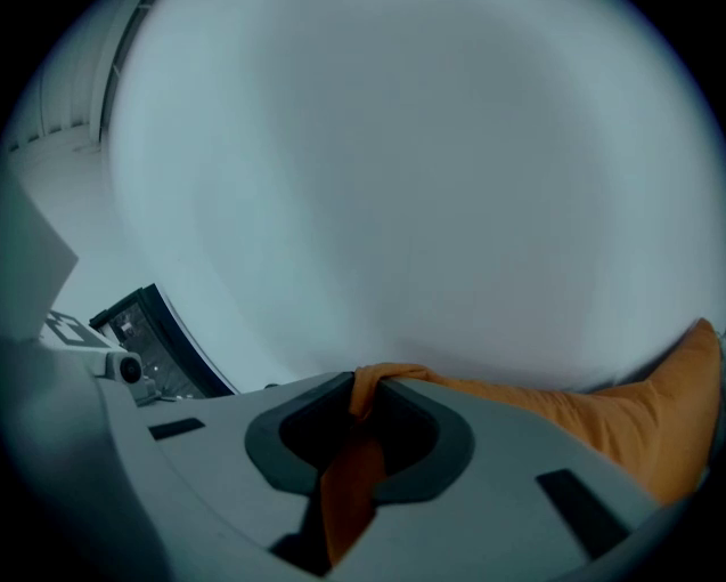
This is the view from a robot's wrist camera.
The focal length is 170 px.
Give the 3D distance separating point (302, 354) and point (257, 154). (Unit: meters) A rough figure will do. 0.31 meters.
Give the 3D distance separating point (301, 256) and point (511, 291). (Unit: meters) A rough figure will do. 0.23 meters.
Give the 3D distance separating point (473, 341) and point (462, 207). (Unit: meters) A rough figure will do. 0.15 meters.
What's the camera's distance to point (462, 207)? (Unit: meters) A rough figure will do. 0.12 meters.
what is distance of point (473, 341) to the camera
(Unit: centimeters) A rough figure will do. 18 centimeters.
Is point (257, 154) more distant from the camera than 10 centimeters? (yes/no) Yes.
